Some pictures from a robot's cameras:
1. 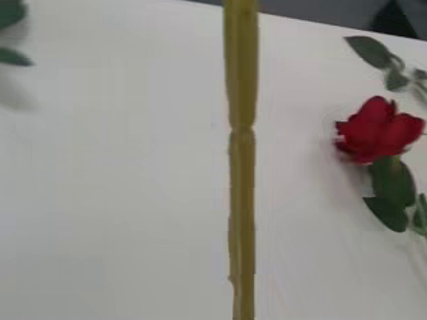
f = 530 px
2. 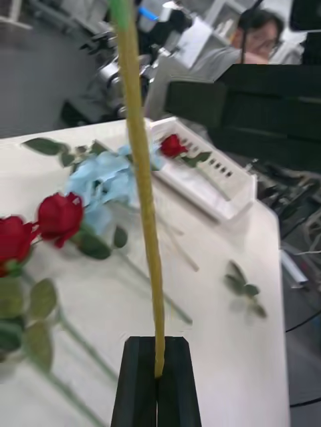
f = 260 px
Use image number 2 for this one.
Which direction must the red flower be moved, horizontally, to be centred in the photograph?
right
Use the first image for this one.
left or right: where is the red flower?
right
